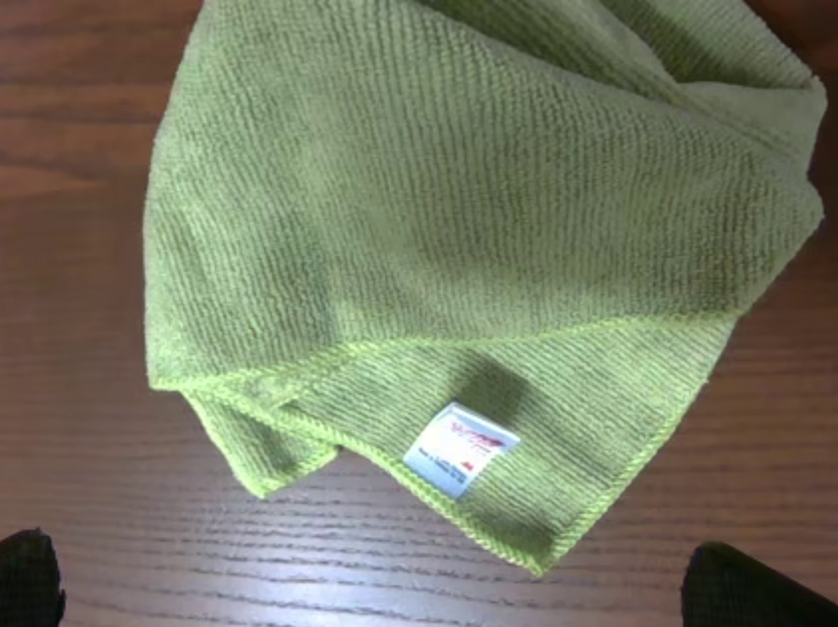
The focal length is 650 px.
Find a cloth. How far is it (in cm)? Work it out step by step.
Position in the image: (471, 237)
Opposite edges: (145, 287), (767, 287)
Apparent size = 767 - 145 = 622 px
True size ≈ 14.9 cm
Depth = focal length * true size / apparent size = 650 * 14.9 / 622 = 15.6 cm
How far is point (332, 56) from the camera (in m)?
0.13
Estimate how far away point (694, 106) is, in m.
0.14
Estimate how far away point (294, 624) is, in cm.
22.1
